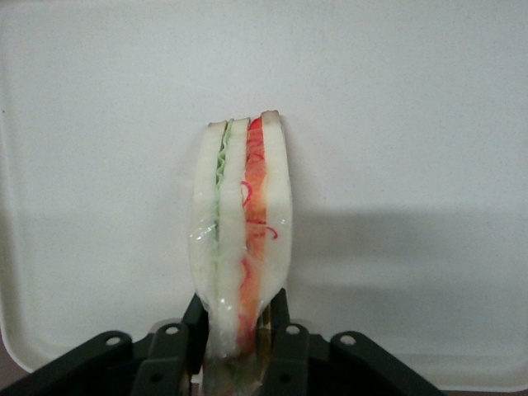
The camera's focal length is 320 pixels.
**What width must the gripper clear to close on the sandwich? If it isn't there, say "missing".**
4.5 centimeters.

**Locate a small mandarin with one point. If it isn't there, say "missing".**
missing

